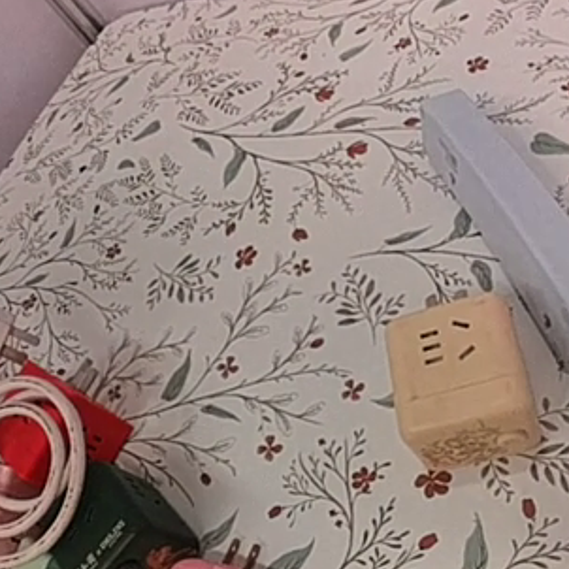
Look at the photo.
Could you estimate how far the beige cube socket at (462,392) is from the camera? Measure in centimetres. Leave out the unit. 25.0
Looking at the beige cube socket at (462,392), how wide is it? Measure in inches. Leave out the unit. 2.2
